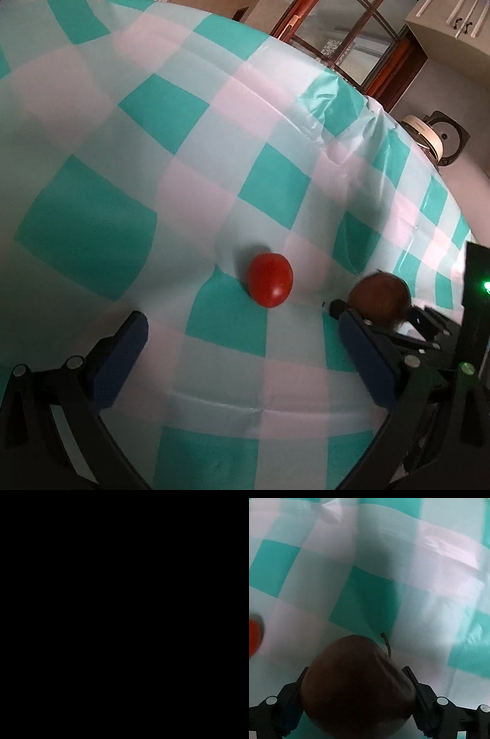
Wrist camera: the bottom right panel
Prompt: What distance is the checked tablecloth at (407,563) from the camera at? A rough figure will do. Tell me briefly.
Response: 107 mm or so.

Prompt: Tell me the distance between the checked tablecloth at (407,563) and the surface at (449,681). A rough figure will do. Tell me briefly.
Response: Roughly 94 mm in a straight line.

Prompt: Checking: how far is the surface at (449,681) from my camera right now? A rough figure will do. Tell me briefly.
Response: 105 mm from the camera.

Prompt: Check: the surface at (311,607) nearer than 100 mm to camera?
Response: no

Prompt: Tell me how far into the scene the surface at (461,630) sits, measured from the camera. A rough figure will do. Tell me briefly.
Response: It's 110 mm away.

Prompt: How far away does the surface at (281,518) sit from the point where this was shot? A rough figure will do. Tell me briefly.
Response: Around 122 mm.

